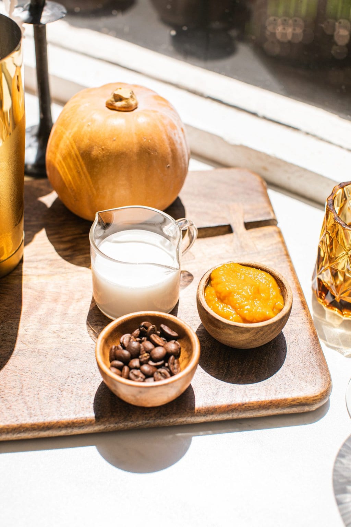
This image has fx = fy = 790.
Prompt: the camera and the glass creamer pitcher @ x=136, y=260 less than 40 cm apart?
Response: No

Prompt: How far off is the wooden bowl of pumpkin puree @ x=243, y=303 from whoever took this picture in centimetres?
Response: The depth is 63.5 cm.

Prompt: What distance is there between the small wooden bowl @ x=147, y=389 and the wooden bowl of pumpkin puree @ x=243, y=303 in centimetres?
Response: Approximately 11.2 cm.

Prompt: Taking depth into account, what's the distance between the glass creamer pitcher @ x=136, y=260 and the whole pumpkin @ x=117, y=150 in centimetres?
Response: 11.6 cm

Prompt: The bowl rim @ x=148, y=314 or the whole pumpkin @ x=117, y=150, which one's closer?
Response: The bowl rim is the nearer one.

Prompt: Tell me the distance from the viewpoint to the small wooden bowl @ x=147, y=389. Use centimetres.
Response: Maybe 57.8 cm.

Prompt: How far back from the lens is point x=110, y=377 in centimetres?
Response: About 58.4 cm.

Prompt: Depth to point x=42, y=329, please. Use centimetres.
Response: It's 68.1 cm away.

